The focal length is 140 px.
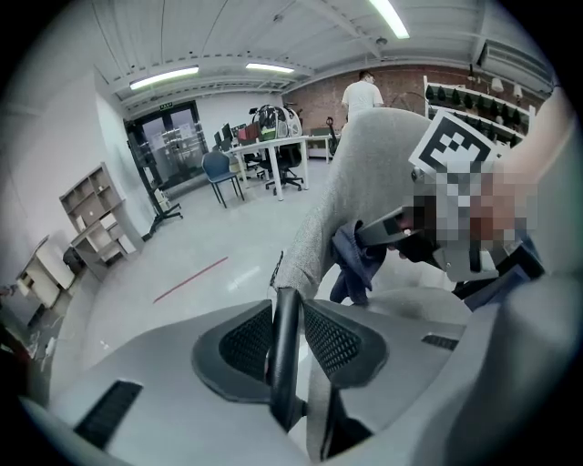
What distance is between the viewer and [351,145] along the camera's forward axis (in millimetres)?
193

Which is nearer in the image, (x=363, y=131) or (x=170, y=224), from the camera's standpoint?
(x=363, y=131)

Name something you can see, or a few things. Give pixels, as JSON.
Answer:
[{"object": "person", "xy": [365, 91]}]

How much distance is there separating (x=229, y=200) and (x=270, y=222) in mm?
1206

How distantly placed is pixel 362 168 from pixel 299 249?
182mm

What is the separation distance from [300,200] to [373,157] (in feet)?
5.41

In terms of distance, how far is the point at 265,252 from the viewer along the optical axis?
43.63 inches

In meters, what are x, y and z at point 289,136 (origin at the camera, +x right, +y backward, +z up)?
(0.017, -1.489, 1.199)

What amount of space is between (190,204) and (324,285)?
3.02m

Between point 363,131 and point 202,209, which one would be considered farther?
point 202,209

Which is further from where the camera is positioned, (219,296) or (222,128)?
(222,128)

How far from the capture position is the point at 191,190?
366.7 centimetres

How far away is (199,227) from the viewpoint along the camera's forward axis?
1.61 meters

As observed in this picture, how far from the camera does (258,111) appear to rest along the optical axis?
4.495 feet

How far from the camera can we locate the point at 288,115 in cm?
135.4

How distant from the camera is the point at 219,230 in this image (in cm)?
147.9

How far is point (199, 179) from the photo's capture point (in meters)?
3.87

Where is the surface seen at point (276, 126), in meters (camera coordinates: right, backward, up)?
(-0.128, -1.317, 1.196)
